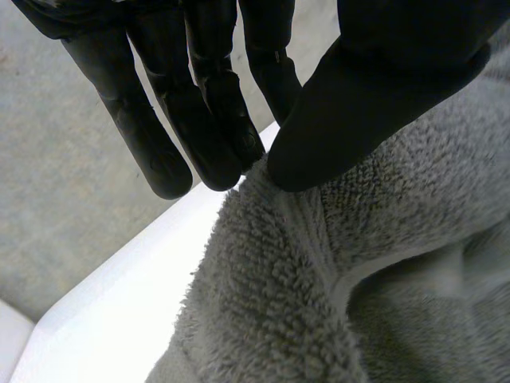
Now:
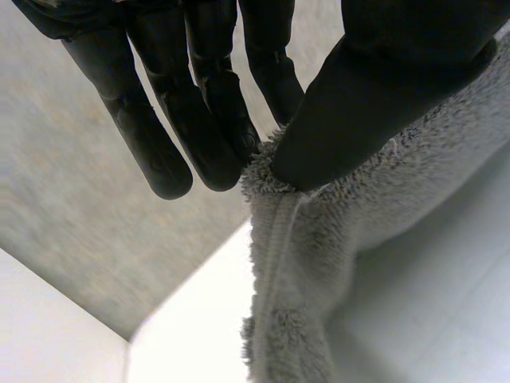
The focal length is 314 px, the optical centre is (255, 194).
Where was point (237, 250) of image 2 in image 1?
[163, 227]
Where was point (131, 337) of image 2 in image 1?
[39, 320]
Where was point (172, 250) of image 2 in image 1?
[93, 225]
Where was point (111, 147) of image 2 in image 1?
[20, 101]
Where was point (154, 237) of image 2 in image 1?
[71, 208]
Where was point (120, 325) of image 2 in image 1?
[26, 304]
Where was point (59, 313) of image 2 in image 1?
out of view
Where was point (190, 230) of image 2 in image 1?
[114, 204]
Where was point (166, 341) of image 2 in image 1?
[69, 323]
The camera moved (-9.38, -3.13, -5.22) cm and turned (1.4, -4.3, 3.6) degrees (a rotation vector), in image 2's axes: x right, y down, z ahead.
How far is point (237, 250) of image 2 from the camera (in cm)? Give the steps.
In image 1: (163, 227)
Lens distortion: small
Corrected for the turn = (163, 227) rotated by (-1.4, 4.3, -3.6) degrees = (190, 239)
Shift in x = 190 − 237 = -47 px
Pixels from centre = 190 − 255 = -65 px
Depth = (focal length × move right − pixels from centre × move ahead) ÷ shift = (314 × (-9.38) − (-65) × (-5.22)) ÷ (-47) = (-2945.32 − 339.3) ÷ (-47) = -3284.62 ÷ (-47) = 69.9 cm
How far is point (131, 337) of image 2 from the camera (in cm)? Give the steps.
In image 1: (39, 320)
Lens distortion: small
Corrected for the turn = (39, 320) rotated by (-1.4, 4.3, -3.6) degrees = (78, 335)
Shift in x = 78 − 131 = -53 px
Pixels from centre = 78 − 255 = -177 px
Depth = (focal length × move right − pixels from centre × move ahead) ÷ shift = (314 × (-9.38) − (-177) × (-5.22)) ÷ (-53) = (-2945.32 − 923.94) ÷ (-53) = -3869.26 ÷ (-53) = 73.0 cm
